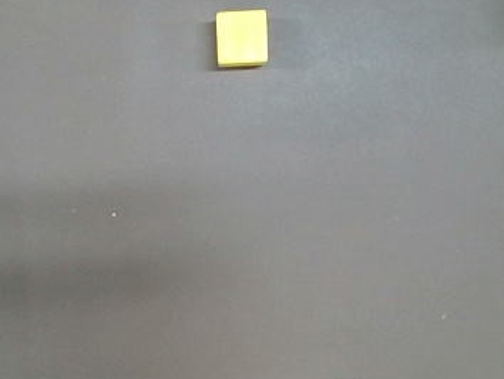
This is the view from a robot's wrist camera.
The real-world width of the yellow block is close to 4.9 cm.
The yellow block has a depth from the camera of 54.0 cm.
